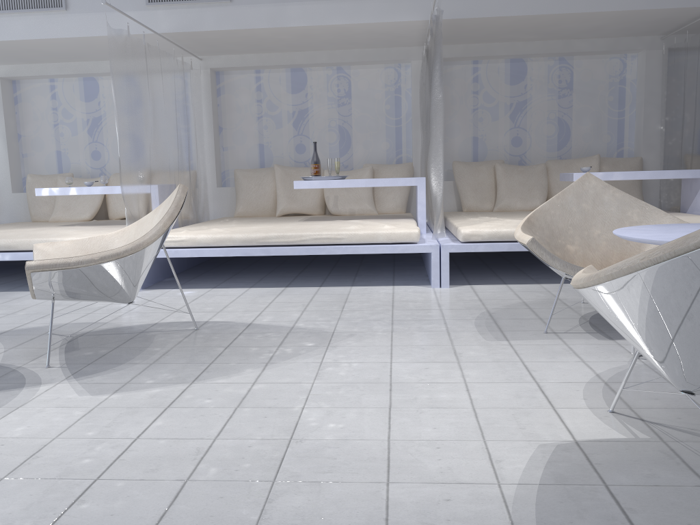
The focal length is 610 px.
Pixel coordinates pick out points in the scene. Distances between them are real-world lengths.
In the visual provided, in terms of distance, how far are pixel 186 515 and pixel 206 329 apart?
1.82 meters

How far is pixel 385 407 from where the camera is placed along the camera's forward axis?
2.03m

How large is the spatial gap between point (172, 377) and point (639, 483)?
169 cm

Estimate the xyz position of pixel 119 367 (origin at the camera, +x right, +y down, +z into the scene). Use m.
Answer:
(-0.97, 0.44, 2.56)

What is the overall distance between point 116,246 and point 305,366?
141 cm

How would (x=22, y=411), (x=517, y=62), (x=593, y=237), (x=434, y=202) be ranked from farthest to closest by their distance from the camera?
1. (x=517, y=62)
2. (x=434, y=202)
3. (x=593, y=237)
4. (x=22, y=411)

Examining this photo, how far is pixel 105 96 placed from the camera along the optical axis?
6363mm

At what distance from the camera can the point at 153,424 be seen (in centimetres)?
195

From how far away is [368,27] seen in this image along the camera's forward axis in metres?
5.07

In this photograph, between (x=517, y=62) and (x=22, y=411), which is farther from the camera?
(x=517, y=62)

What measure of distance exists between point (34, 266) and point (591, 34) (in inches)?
202

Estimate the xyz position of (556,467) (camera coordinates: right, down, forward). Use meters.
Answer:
(0.54, 0.54, 1.59)

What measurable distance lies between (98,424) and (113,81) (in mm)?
2890

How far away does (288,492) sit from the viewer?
150 centimetres

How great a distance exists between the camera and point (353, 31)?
520 centimetres

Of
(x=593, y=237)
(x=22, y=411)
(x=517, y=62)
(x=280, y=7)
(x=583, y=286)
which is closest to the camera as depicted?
(x=583, y=286)

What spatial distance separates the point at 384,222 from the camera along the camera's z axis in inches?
188

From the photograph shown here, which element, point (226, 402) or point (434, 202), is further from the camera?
point (434, 202)

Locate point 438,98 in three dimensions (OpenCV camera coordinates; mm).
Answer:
(593, -1100, 4058)

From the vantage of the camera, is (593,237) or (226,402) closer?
(226,402)

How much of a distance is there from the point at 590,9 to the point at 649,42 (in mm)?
1314

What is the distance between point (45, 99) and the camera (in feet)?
21.0

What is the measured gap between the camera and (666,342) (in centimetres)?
145
